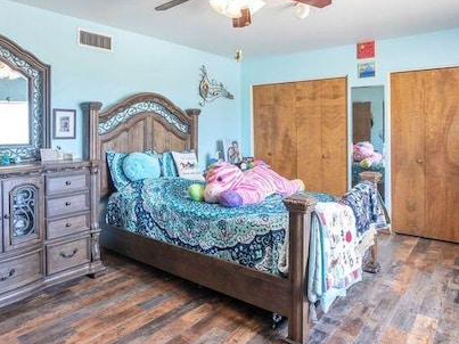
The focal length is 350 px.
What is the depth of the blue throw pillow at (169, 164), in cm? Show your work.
Edges: (165, 151), (170, 177)
Actual size ≈ 29.5 cm
Size in the image = √((170 - 165)² + (177 - 151)²) = 26 px
Depth = focal length × actual size / size in the image = 350 × 29.5 / 26 = 397.1 cm
